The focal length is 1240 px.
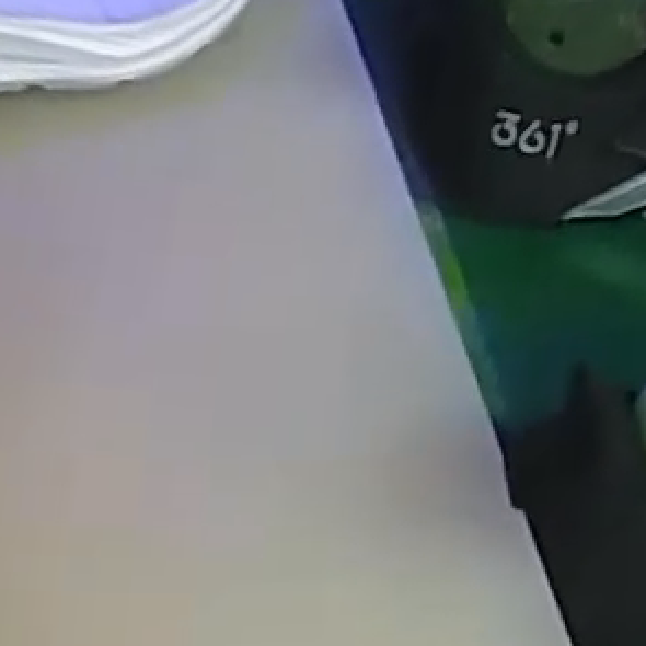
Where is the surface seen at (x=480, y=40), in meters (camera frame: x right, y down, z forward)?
(0.061, -0.109, 0.482)

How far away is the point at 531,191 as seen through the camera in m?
0.499

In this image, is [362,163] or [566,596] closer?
[566,596]

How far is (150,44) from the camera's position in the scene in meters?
0.480

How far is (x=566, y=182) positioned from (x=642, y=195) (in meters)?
0.032

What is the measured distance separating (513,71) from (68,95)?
16.9cm

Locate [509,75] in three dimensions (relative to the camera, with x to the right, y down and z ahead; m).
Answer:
(0.072, -0.095, 0.479)

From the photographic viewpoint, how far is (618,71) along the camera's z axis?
47.1 centimetres

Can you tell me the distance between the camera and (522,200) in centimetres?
50.3

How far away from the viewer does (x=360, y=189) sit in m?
0.463

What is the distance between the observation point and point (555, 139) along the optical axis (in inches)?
18.93

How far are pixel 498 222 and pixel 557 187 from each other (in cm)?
3.0

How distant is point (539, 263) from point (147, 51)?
0.593 feet

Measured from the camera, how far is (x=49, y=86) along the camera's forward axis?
485 mm

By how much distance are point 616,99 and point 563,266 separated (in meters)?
0.082

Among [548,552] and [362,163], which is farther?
[362,163]

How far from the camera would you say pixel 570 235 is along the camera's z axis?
514 millimetres

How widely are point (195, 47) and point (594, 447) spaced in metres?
0.245

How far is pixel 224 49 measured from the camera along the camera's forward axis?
1.629 ft

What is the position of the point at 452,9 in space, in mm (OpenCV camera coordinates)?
(51, -121, 487)
